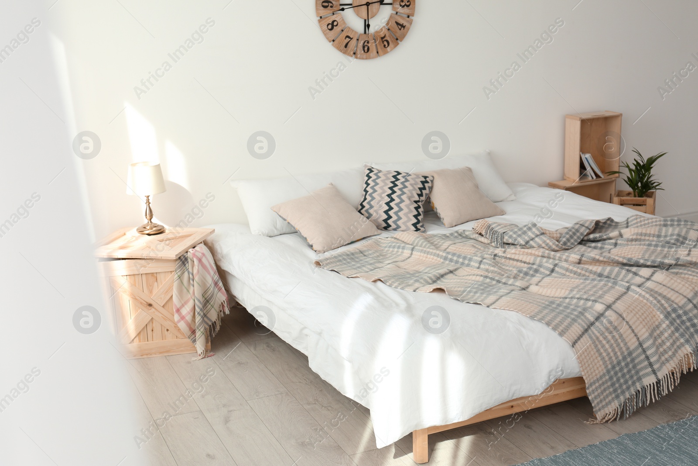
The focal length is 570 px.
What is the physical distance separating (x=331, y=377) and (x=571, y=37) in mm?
3266

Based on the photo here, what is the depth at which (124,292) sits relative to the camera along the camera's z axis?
8.75ft

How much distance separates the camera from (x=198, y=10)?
3.09 metres

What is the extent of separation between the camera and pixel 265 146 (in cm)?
338

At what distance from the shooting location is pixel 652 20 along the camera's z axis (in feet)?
14.3

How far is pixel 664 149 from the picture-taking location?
466 cm

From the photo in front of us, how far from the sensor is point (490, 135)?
4027 millimetres

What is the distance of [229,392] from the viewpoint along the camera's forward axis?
2.44 m

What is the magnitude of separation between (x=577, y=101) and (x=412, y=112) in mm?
1421

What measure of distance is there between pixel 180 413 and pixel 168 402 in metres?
0.12

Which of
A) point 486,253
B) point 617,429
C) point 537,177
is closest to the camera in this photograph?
point 617,429

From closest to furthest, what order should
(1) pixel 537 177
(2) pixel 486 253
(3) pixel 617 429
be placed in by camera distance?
(3) pixel 617 429
(2) pixel 486 253
(1) pixel 537 177

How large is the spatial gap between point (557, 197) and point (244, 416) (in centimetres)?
246

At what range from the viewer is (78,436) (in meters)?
0.33

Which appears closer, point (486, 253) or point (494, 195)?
point (486, 253)

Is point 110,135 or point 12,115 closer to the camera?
point 12,115

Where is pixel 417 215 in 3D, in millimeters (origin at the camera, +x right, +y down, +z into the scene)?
(390, -97, 3223)

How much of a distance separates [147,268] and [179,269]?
0.14 metres

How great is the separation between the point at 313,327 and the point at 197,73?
1.72m

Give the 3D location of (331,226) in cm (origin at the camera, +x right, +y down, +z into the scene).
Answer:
(-9, -3, 295)

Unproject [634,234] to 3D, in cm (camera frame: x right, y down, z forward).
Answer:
(133, 1, 264)

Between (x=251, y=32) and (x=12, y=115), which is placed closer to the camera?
(x=12, y=115)

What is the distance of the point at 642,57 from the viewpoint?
14.5ft
